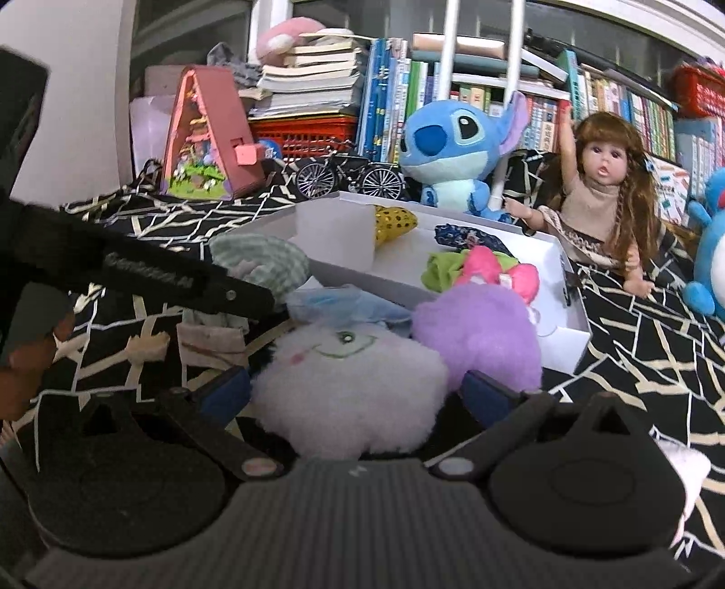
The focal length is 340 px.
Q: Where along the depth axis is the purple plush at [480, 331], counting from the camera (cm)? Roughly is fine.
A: 17 cm.
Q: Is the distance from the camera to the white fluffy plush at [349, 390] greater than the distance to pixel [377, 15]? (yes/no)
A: No.
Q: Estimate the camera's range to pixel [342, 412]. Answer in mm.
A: 138 mm.
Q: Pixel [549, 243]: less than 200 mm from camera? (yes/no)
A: No.
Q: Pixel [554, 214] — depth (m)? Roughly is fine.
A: 0.44 m.
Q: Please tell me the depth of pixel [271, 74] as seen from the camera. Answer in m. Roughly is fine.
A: 0.53 m.
